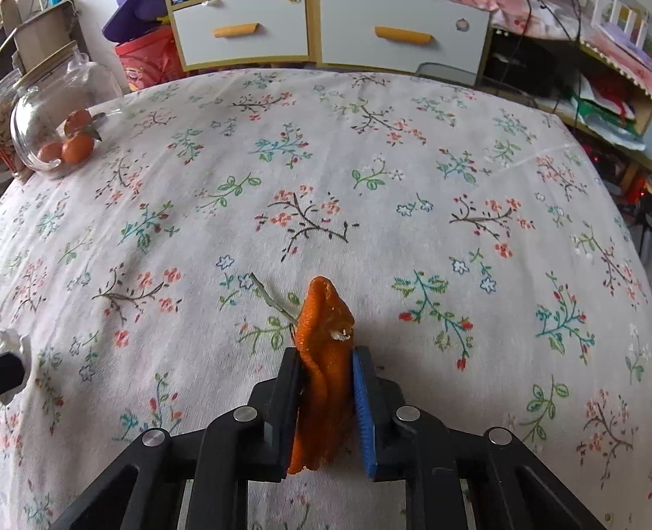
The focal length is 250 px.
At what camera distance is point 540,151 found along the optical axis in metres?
0.20

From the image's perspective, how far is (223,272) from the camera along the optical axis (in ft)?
0.49

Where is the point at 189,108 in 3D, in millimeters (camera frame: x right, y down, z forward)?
(-145, -177, 243)

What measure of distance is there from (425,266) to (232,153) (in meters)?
0.17

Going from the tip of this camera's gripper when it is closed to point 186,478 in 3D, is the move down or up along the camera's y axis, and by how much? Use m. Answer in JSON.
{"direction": "down", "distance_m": 0.022}

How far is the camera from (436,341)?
12.9 cm

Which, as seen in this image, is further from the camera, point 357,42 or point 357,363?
point 357,42

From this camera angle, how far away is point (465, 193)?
0.17 m

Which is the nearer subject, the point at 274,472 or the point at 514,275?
the point at 274,472

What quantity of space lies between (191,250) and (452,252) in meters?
0.15

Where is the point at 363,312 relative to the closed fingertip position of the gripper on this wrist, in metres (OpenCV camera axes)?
(0.018, -0.017, 0.010)

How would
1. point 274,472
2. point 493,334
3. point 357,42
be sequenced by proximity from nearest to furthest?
point 274,472, point 493,334, point 357,42

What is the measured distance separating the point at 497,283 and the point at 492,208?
0.06m

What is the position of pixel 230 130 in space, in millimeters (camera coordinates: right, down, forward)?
(-82, -126, 218)

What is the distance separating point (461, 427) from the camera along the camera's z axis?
0.358 feet

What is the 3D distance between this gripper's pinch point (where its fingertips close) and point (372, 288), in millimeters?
41

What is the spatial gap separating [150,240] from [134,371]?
86mm

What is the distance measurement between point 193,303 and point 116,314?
6.0 centimetres

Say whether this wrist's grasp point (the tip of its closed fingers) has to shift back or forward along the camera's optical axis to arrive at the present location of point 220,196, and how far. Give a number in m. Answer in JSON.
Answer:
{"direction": "forward", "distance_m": 0.051}

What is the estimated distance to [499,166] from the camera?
7.33 inches

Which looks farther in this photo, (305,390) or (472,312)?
(472,312)

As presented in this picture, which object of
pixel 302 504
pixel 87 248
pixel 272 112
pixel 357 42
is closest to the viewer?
pixel 302 504

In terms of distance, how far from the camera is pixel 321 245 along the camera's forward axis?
0.16 meters

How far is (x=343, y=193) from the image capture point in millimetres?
174

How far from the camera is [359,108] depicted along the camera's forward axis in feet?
0.74

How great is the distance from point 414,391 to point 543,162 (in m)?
0.24

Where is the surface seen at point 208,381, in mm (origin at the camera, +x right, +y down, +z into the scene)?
(-56, 53, 123)
